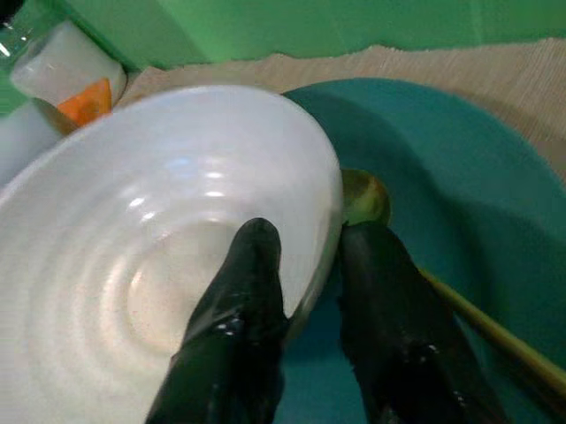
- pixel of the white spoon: no white spoon visible
- gold-coloured spoon pixel: (x=363, y=196)
